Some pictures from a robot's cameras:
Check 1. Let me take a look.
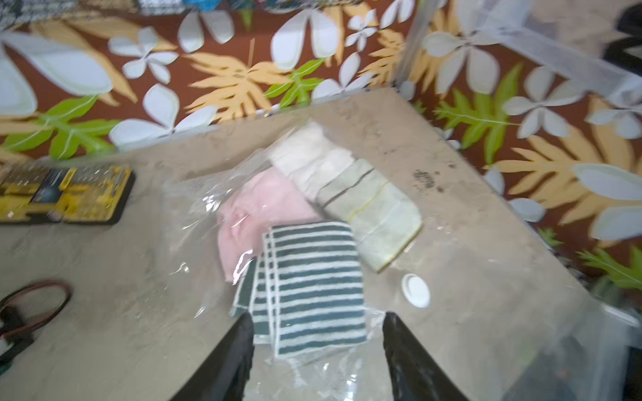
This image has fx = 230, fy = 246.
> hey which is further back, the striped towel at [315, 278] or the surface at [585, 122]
For the striped towel at [315, 278] versus the surface at [585, 122], the deeper object is the surface at [585, 122].
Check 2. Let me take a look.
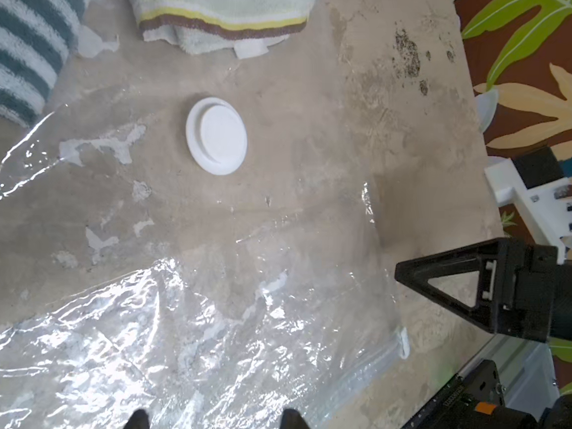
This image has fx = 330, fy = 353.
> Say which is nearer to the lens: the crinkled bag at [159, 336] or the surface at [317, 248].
In this photo, of the crinkled bag at [159, 336] and the surface at [317, 248], the one closer to the camera is the crinkled bag at [159, 336].
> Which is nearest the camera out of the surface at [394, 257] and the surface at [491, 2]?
Between the surface at [394, 257] and the surface at [491, 2], the one more in the foreground is the surface at [394, 257].
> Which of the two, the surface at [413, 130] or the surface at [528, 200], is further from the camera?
Of the surface at [413, 130] and the surface at [528, 200], the one farther from the camera is the surface at [413, 130].
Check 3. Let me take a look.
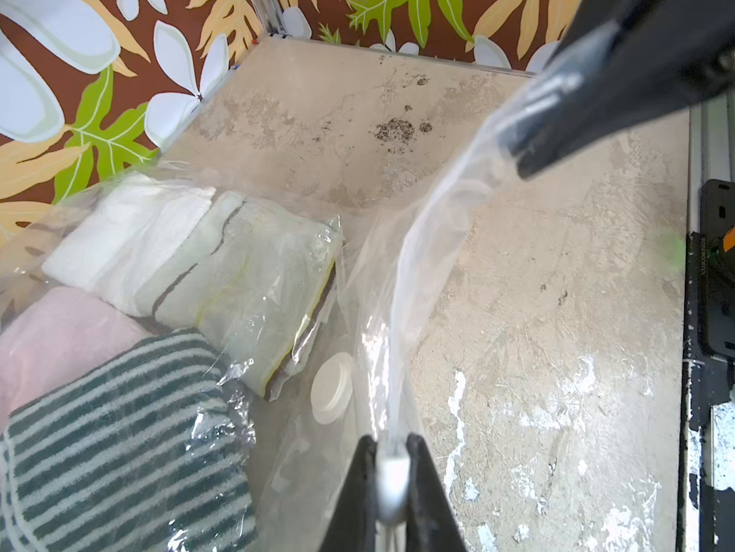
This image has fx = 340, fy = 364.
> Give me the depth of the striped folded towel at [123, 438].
The striped folded towel at [123, 438] sits 30.6 centimeters from the camera.
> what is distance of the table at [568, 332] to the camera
The table at [568, 332] lies at roughly 32.7 centimeters from the camera.
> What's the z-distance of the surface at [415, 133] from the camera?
The surface at [415, 133] has a depth from the camera of 47.9 centimeters.
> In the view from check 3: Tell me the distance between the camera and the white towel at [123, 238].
The white towel at [123, 238] sits 42.6 centimeters from the camera.
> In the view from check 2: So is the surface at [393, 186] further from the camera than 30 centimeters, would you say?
Yes
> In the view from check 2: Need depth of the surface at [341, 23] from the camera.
Along the camera's viewing axis, the surface at [341, 23] is 38.9 centimeters out.
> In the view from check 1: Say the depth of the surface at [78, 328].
Looking through the camera, the surface at [78, 328] is about 33.6 centimeters away.
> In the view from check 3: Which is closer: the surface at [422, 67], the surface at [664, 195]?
Looking at the surface at [422, 67] and the surface at [664, 195], the camera sits closer to the surface at [664, 195].
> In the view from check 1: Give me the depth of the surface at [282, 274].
The camera is separated from the surface at [282, 274] by 35.3 centimeters.
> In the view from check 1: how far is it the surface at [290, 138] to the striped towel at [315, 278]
A straight line from the surface at [290, 138] to the striped towel at [315, 278] would be 30.9 centimeters long.
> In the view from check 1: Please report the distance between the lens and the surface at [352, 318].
The distance between the lens and the surface at [352, 318] is 36.4 centimeters.
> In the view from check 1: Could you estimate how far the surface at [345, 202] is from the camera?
The surface at [345, 202] appears at a camera distance of 46.9 centimeters.
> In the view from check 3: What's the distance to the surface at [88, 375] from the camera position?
Measured from the camera, the surface at [88, 375] is 32.3 centimeters away.
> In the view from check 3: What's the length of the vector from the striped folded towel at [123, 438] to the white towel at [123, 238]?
A string stretched from the striped folded towel at [123, 438] to the white towel at [123, 238] would measure 22.3 centimeters.
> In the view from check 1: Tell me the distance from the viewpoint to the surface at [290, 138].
The distance from the camera to the surface at [290, 138] is 53.5 centimeters.
